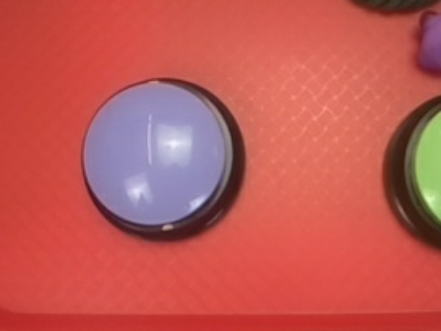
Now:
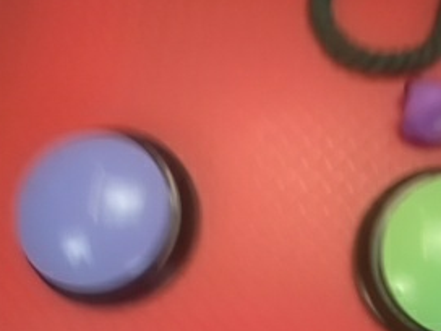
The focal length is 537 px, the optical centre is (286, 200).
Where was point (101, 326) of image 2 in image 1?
[166, 258]
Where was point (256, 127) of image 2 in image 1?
[287, 66]
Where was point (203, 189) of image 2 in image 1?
[244, 127]
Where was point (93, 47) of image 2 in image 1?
[124, 0]
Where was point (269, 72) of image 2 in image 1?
[294, 13]
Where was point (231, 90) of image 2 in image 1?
[260, 33]
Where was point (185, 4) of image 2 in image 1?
out of view
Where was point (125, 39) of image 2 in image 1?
out of view
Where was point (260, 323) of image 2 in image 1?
[307, 242]
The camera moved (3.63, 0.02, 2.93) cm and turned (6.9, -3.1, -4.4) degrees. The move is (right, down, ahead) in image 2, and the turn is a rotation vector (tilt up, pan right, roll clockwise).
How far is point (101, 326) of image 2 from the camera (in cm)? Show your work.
Same point in image 1: (166, 258)
Lens distortion: small
Without the rotation = (166, 258) rotated by (-6.9, 3.1, 4.4) degrees = (188, 315)
Shift in x = 188 - 101 = 87 px
Pixels from centre = 188 - 286 = -98 px
Depth = (focal length · move right - pixels from centre · move ahead) / shift = (537 · 3.63 - (-98) · 2.93) / 87 = (1949.31 - (-287.14)) / 87 = 2236.45 / 87 = 25.7 cm
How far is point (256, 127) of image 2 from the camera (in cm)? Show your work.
Same point in image 1: (287, 66)
Lens distortion: small
Without the rotation = (287, 66) rotated by (-6.9, 3.1, 4.4) degrees = (323, 134)
Shift in x = 323 - 256 = 67 px
Pixels from centre = 323 - 286 = 37 px
Depth = (focal length · move right - pixels from centre · move ahead) / shift = (537 · 3.63 - 37 · 2.93) / 67 = (1949.31 - 108.41) / 67 = 1840.9 / 67 = 27.5 cm
